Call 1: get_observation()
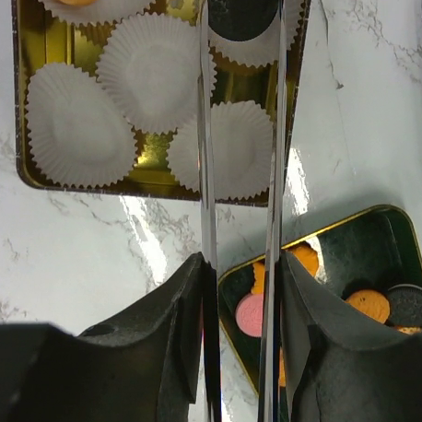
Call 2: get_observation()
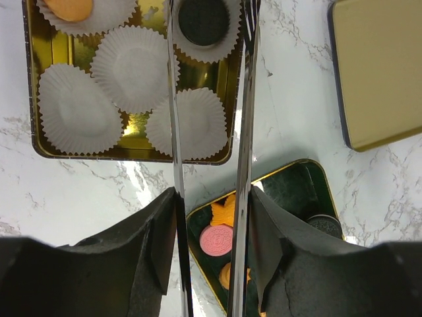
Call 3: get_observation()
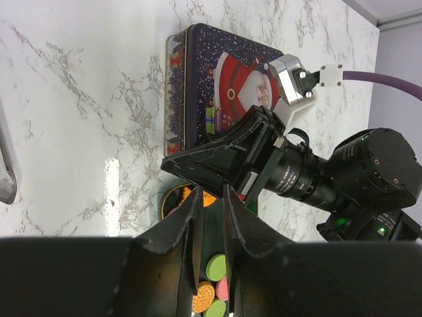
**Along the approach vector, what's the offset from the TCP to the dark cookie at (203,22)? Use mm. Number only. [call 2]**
163

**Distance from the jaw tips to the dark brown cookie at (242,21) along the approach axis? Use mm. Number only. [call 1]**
136

